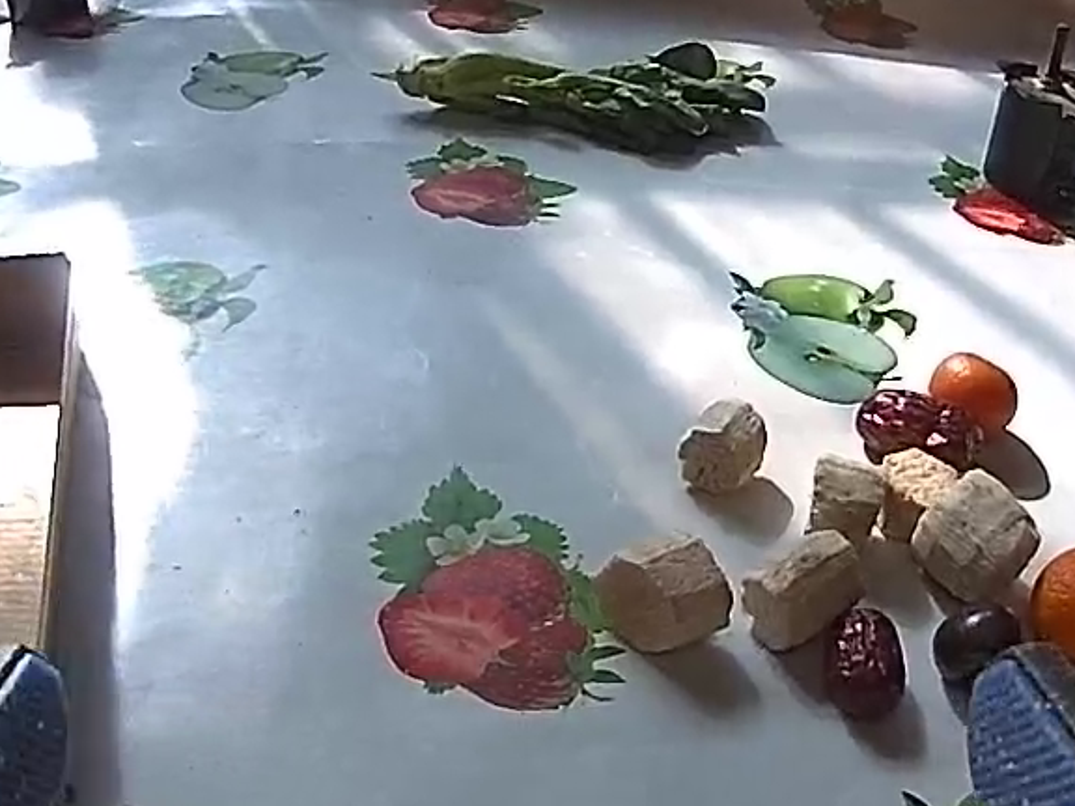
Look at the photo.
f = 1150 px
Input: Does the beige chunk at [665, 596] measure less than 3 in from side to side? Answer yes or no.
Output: yes
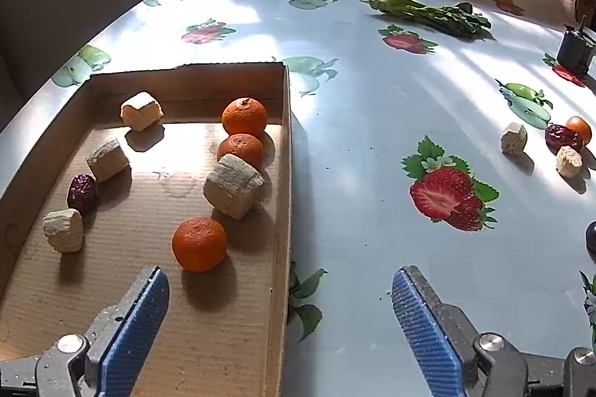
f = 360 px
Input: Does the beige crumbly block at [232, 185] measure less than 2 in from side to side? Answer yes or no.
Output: yes
